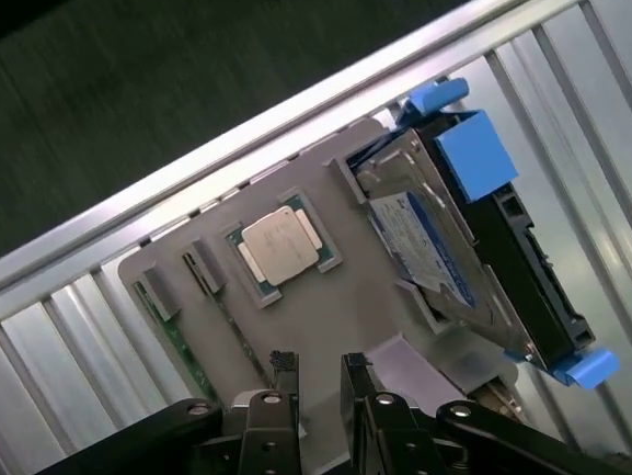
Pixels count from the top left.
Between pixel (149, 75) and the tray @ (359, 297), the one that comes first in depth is the tray @ (359, 297).
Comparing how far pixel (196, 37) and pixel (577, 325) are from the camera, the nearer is pixel (577, 325).
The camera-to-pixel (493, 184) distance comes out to 148 millimetres.
